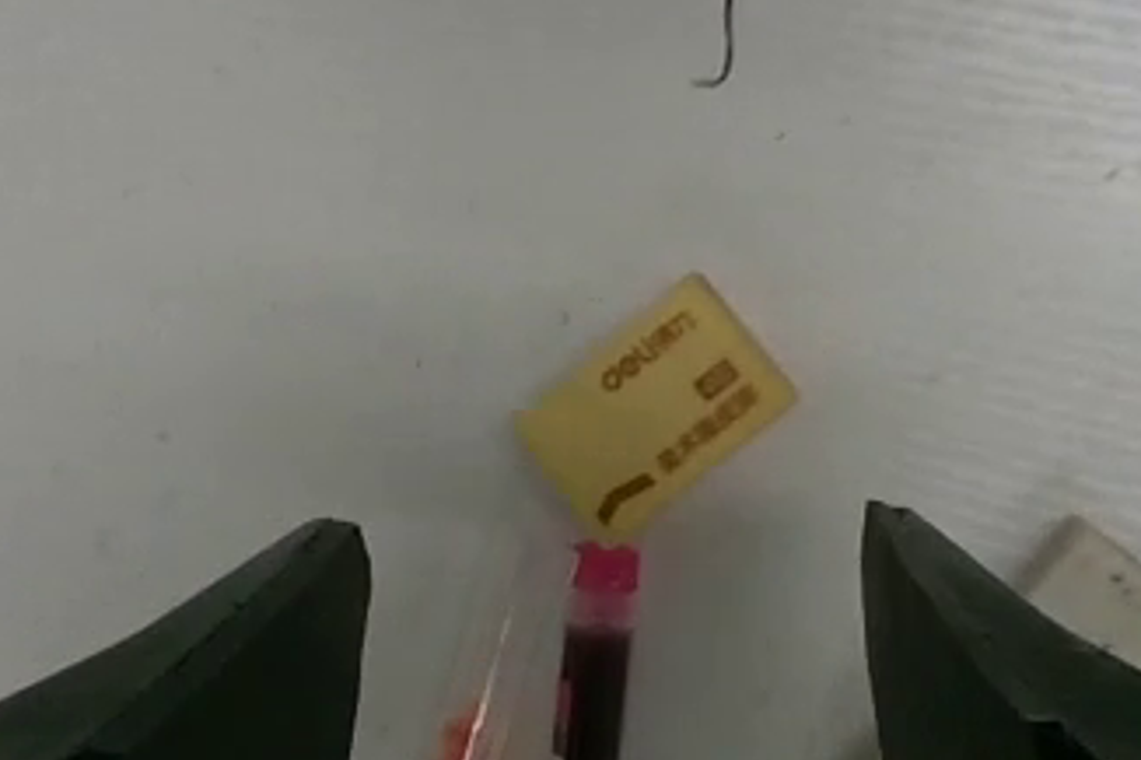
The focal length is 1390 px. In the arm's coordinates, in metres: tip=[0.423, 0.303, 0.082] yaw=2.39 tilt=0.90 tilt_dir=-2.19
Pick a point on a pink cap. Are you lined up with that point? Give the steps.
Pink cap: at (603, 565)
Going straight down, the gripper lands at: (669, 511)
Gap right in the image ≈ -0.010 m
Gap up in the image ≈ -0.008 m
Image right, in the arm's axes = (cos(yaw), sin(yaw)) = (cos(2.39), sin(2.39)) = (-0.731, 0.683)
Image up, in the arm's axes = (-sin(yaw), cos(yaw)) = (-0.683, -0.731)
Move = gap right × image right + gap up × image up = -0.010 × (-0.731, 0.683) + (-0.008) × (-0.683, -0.731) = (0.013, -0.001) m
Target = tip + move = (0.423, 0.303) + (0.013, -0.001) = (0.436, 0.302) m
Distance to move = √(0.013² + (-0.001)²) = 0.013 m
Lined up (within 0.02 m)? 0.013 < 0.02, so yes
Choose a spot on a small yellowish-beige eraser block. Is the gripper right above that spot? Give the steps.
Small yellowish-beige eraser block: at (680, 390)
Going straight down, the gripper lands at: (669, 511)
Gap right in the image ≈ 0.002 m
Gap up in the image ≈ 0.017 m
Image right, in the arm's axes = (cos(yaw), sin(yaw)) = (cos(2.39), sin(2.39)) = (-0.731, 0.683)
Image up, in the arm's axes = (-sin(yaw), cos(yaw)) = (-0.683, -0.731)
Move = gap right × image right + gap up × image up = 0.002 × (-0.731, 0.683) + 0.017 × (-0.683, -0.731) = (-0.013, -0.011) m
Target = tip + move = (0.423, 0.303) + (-0.013, -0.011) = (0.410, 0.292) m
Distance to move = √((-0.013)² + (-0.011)²) = 0.017 m
Lined up (within 0.02 m)? 0.017 < 0.02, so yes
